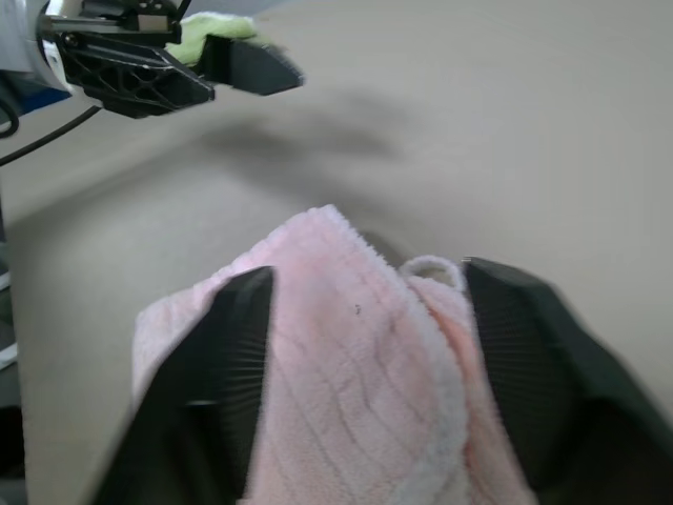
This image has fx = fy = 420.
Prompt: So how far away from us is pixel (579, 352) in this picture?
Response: Its depth is about 6 centimetres.

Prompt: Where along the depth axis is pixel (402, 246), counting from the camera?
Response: Roughly 22 centimetres.

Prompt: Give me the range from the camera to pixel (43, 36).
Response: Roughly 19 centimetres.

